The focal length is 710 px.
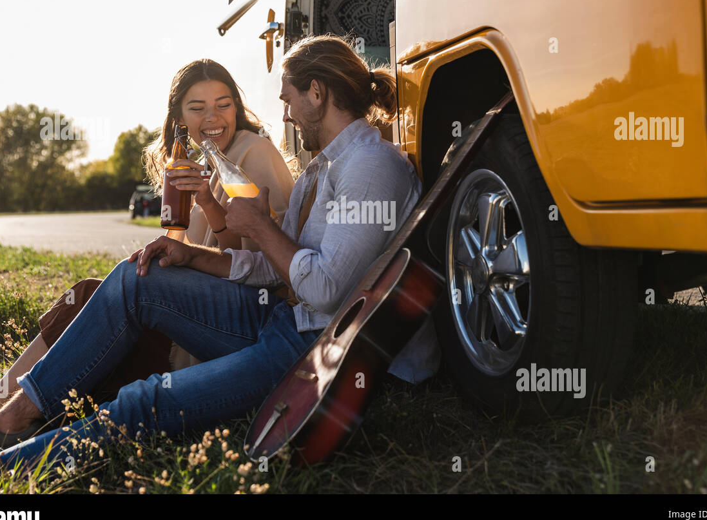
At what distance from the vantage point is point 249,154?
10.3 ft

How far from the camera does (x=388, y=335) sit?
6.36 feet

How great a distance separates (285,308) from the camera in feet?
8.35

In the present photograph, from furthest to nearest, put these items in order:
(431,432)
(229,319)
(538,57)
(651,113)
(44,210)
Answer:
1. (44,210)
2. (229,319)
3. (431,432)
4. (538,57)
5. (651,113)

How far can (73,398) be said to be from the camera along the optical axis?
95.0 inches

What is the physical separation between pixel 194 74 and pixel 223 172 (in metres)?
0.78

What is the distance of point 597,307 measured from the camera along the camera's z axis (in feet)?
6.21

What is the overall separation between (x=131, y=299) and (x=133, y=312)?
48 millimetres

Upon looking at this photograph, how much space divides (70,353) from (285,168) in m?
1.24

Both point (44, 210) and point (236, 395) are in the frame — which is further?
point (44, 210)

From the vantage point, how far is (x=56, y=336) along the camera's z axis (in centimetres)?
287

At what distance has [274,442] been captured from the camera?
198cm

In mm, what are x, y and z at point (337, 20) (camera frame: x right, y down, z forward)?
(-103, -1534, 4509)

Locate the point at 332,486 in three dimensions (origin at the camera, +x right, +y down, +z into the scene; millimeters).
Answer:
(-54, 598, 1894)

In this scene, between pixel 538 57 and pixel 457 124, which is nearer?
pixel 538 57

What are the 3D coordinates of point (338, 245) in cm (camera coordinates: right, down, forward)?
(-5, -5, 224)

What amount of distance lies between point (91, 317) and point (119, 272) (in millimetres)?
181

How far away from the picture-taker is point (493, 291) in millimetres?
2264

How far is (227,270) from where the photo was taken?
2.68 meters

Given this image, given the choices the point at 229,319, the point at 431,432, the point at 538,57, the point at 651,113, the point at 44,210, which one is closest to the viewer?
the point at 651,113

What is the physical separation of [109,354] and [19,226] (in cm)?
1978

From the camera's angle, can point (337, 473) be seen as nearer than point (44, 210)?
Yes

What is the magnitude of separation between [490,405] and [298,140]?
2.54 meters
